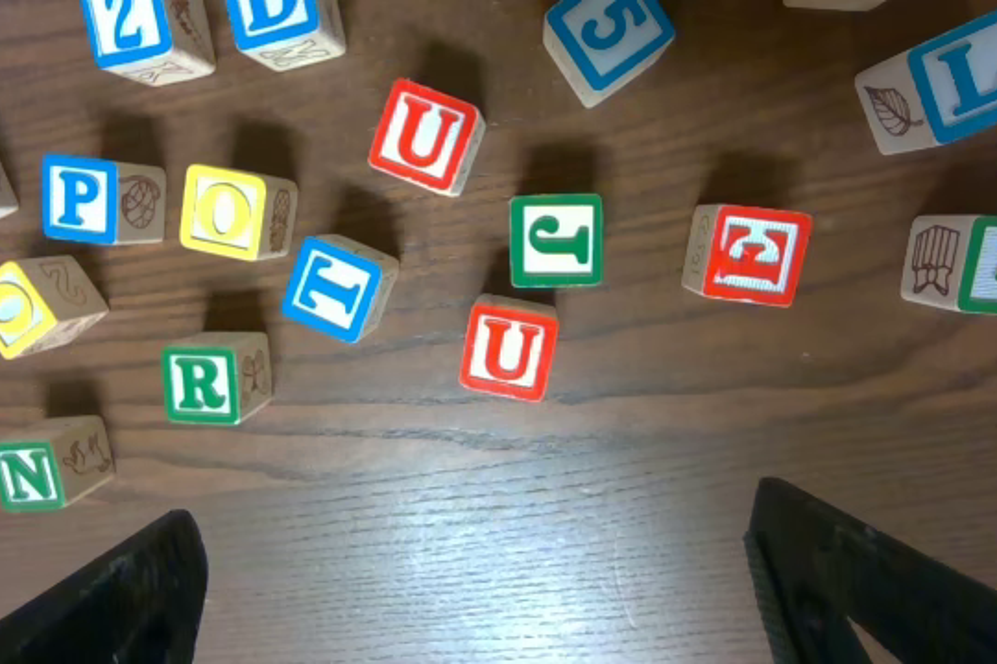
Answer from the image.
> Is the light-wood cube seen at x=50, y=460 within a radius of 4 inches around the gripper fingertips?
no
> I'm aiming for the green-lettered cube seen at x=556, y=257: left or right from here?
right
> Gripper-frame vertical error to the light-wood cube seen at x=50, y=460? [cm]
8 centimeters down
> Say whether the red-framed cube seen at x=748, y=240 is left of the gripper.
no
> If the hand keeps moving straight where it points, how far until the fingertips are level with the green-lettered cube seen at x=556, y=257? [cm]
roughly 12 centimeters
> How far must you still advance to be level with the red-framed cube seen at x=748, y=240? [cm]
roughly 11 centimeters
